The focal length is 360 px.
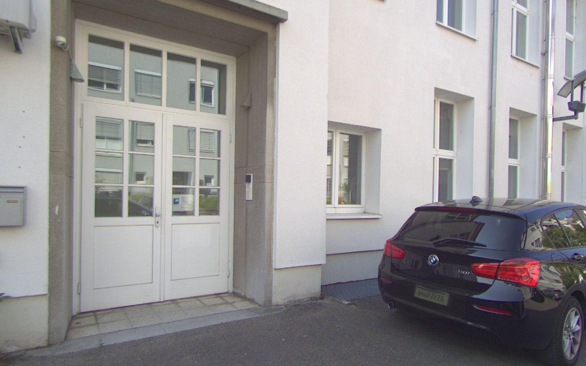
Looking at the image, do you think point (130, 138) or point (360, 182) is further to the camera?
point (130, 138)

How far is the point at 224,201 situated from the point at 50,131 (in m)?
2.30

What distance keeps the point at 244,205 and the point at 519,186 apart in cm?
819

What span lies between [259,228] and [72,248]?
7.01 feet

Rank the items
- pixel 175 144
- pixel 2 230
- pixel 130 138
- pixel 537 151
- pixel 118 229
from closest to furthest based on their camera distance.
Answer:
1. pixel 2 230
2. pixel 118 229
3. pixel 130 138
4. pixel 175 144
5. pixel 537 151

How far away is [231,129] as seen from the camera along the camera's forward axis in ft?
16.5

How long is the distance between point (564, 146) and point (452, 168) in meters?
5.65

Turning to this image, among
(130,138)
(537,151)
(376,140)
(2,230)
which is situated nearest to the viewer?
(2,230)

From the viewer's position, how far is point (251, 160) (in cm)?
459

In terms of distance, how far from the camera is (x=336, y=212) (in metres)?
6.13

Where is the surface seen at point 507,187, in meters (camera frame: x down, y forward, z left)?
(0.13, 9.88, -5.81)

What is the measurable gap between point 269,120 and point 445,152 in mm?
5047

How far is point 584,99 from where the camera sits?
35.9ft

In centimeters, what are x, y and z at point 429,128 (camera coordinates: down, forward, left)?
(-110, 767, -288)

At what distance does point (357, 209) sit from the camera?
653cm

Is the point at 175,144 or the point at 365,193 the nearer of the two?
the point at 365,193

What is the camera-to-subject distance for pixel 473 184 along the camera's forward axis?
790 cm

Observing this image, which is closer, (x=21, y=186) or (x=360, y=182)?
(x=21, y=186)

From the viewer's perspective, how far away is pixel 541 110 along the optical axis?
946 centimetres

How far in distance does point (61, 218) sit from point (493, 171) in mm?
8417

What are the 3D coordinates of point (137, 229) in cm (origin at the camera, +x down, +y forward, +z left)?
(54, 429, 192)

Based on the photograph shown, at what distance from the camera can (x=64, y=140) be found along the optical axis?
12.3 ft

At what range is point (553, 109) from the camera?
32.9 ft
